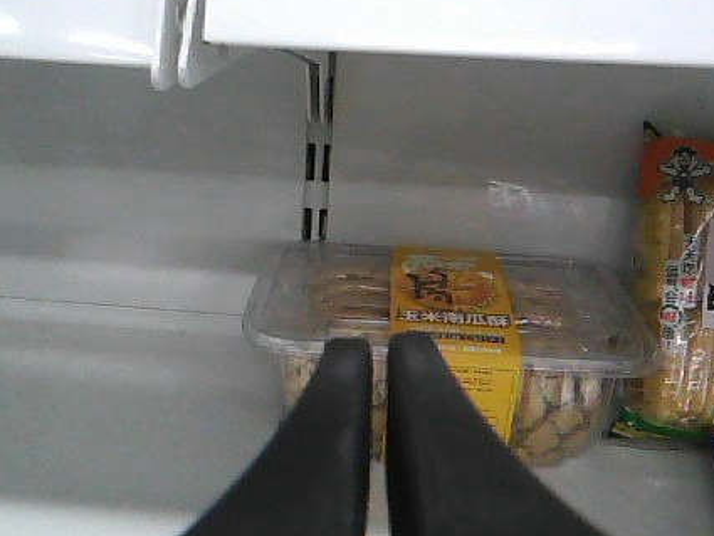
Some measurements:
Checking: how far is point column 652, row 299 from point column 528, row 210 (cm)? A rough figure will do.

About 10 cm.

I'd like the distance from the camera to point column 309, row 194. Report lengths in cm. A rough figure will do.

Close to 60 cm.

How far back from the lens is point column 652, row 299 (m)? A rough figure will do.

It's 0.54 m away.

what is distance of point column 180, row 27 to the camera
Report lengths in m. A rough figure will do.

That's 0.22 m.

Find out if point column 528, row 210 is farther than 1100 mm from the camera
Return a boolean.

false

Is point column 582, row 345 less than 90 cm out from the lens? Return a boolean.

true

